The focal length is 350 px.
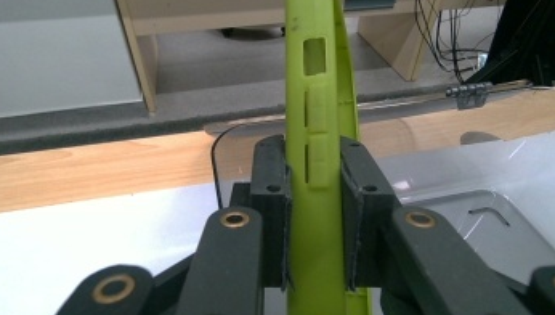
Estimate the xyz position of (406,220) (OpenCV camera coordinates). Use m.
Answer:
(0.026, 0.013, 0.072)

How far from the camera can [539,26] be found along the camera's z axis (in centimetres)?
115.4

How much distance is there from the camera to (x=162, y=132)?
53.24 inches

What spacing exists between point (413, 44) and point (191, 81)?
3.396ft

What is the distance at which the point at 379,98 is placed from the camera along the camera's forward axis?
1.58 m

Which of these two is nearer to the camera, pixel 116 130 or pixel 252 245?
pixel 252 245

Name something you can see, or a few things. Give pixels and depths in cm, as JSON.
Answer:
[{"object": "case", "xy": [320, 113], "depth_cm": 9.6}]

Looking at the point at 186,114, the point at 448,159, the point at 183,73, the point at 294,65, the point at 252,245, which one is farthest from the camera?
the point at 183,73

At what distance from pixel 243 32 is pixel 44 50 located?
1.11m

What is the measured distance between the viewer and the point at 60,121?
4.400ft

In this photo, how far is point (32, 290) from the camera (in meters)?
0.22

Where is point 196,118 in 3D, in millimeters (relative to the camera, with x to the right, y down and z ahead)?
(-334, -163, 1424)

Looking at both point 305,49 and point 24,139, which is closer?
point 305,49

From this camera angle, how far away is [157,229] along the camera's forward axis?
0.851 feet

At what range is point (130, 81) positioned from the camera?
51.64 inches

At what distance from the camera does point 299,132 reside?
96mm

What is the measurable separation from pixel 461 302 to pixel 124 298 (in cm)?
5.2
